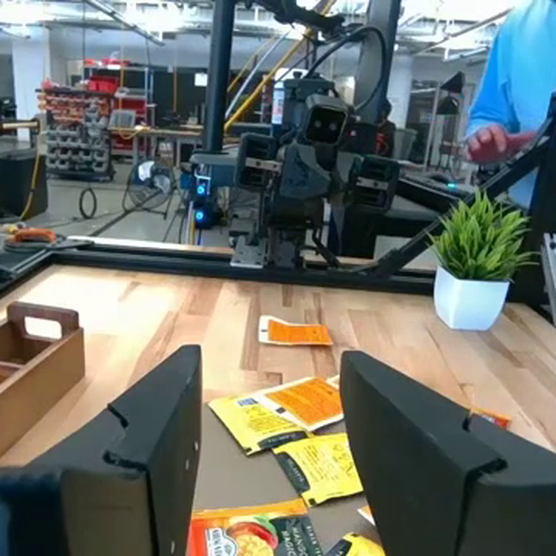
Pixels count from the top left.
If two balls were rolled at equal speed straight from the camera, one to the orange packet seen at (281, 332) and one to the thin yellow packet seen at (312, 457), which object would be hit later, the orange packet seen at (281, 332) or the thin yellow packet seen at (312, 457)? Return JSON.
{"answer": "the orange packet"}
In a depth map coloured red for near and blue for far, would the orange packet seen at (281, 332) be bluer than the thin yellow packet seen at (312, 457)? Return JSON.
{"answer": "yes"}
